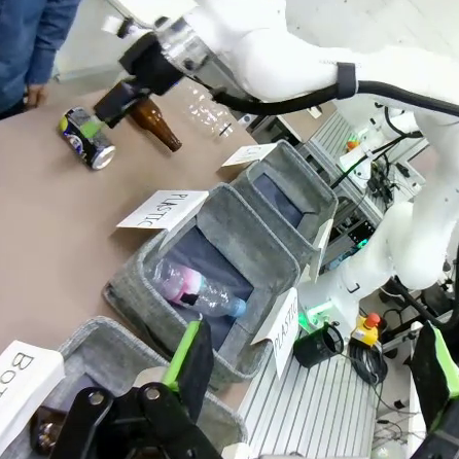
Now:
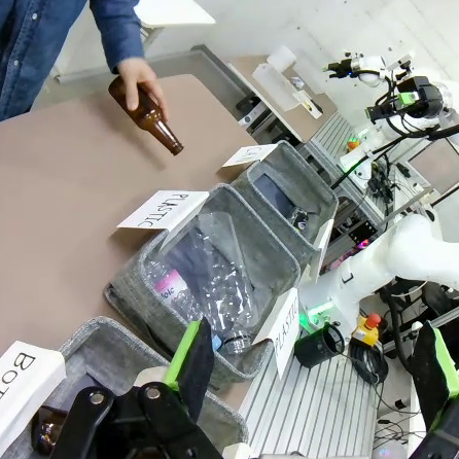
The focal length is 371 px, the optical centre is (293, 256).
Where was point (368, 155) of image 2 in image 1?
[368, 155]
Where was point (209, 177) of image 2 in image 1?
[208, 177]
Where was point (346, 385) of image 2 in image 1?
[345, 385]
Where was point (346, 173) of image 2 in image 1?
[345, 173]
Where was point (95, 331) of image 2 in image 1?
[93, 331]
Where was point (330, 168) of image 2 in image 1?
[330, 167]
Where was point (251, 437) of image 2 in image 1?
[250, 437]
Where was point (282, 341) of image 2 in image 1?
[281, 341]
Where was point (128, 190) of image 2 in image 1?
[127, 190]
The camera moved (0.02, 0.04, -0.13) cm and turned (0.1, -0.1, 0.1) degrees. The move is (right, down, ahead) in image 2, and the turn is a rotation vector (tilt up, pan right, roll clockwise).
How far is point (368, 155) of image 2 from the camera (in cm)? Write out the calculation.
Same point in image 1: (368, 155)
Lens distortion: small
With the camera's turn undone = (368, 155) rotated by (-0.1, 0.1, -0.1) degrees = (368, 156)
Shift in y = 156 − 155 = 1 px, too small to triangulate
Depth by eye ≈ 187.0 cm
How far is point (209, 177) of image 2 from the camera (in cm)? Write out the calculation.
Same point in image 1: (208, 177)
Lens distortion: small
With the camera's turn undone = (208, 177) rotated by (-0.1, 0.1, -0.1) degrees = (209, 178)
Shift in y = 178 − 177 = 1 px, too small to triangulate
Depth by eye ≈ 81.9 cm
